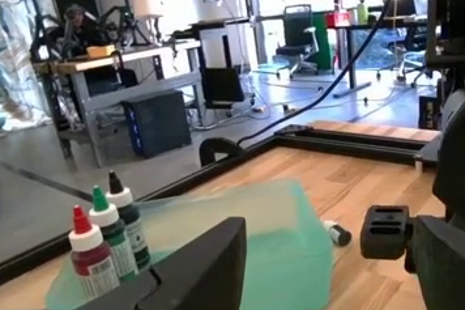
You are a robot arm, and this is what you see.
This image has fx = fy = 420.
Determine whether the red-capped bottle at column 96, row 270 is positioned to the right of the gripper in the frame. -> no
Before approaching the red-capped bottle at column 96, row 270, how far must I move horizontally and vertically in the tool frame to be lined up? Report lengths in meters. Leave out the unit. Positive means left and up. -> [+0.196, -0.172]
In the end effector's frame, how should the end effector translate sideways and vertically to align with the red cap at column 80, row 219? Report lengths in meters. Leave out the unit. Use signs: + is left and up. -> [+0.208, -0.125]
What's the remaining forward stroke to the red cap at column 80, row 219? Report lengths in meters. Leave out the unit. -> 0.249
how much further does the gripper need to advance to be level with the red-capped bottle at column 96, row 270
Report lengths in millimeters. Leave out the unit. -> 238
